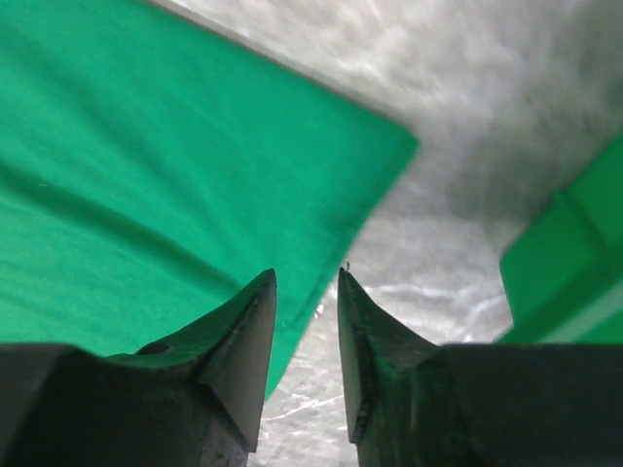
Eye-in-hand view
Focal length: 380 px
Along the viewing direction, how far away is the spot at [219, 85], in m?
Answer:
0.145 meters
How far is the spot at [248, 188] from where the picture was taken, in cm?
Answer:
17.4 centimeters
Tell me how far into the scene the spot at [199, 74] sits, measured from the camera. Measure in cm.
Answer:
14.3 centimeters
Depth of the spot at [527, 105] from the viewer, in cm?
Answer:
13.8 centimeters
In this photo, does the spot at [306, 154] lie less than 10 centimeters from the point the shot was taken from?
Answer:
no
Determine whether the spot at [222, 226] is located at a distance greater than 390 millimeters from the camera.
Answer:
no
